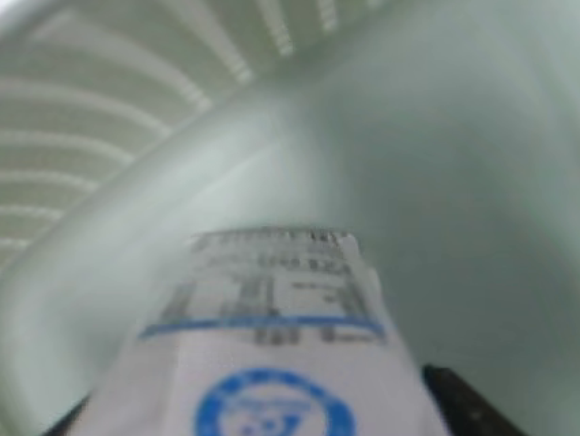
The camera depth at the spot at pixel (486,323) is 162 mm.
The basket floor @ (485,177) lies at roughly 156 mm from the camera.
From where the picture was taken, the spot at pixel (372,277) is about 158 mm away.
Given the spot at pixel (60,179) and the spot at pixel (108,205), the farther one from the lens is the spot at pixel (108,205).
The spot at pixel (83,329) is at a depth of 162 mm.
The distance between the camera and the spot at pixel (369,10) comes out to 144 mm.
